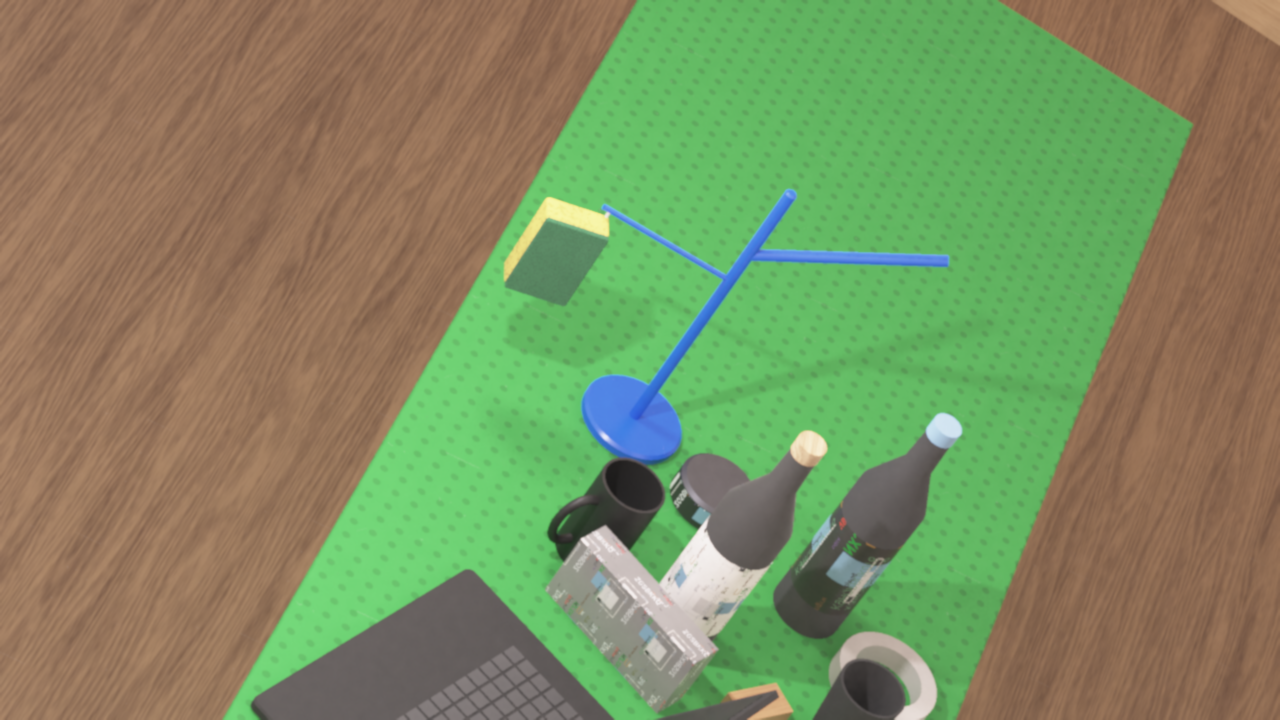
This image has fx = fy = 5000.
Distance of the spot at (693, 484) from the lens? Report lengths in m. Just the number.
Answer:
5.06
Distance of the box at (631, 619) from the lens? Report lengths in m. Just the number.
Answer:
4.86
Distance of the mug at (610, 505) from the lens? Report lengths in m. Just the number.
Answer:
4.89
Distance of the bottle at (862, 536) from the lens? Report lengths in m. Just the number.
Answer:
4.95
